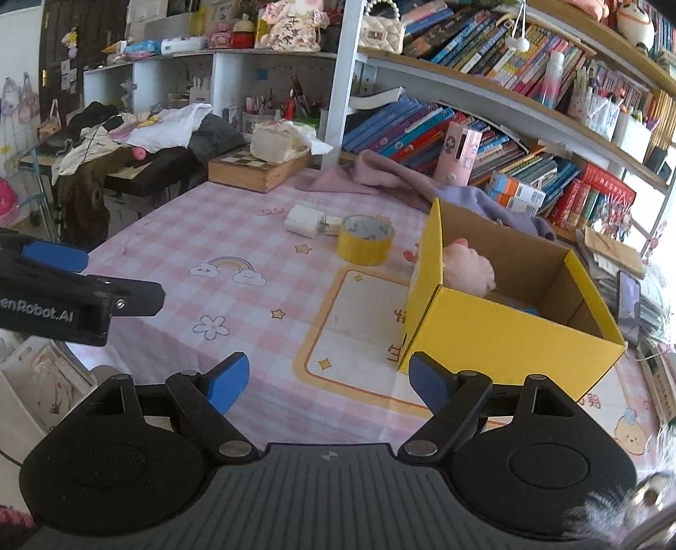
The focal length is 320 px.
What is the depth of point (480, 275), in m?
0.390
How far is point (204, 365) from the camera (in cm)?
30.3
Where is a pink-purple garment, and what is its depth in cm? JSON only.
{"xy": [372, 174], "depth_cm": 63.8}
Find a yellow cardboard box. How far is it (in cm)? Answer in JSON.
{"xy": [573, 342], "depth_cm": 23.0}
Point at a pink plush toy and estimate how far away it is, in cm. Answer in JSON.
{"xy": [468, 272], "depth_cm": 38.1}
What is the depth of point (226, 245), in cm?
44.7
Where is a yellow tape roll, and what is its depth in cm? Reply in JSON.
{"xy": [364, 237], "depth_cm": 45.9}
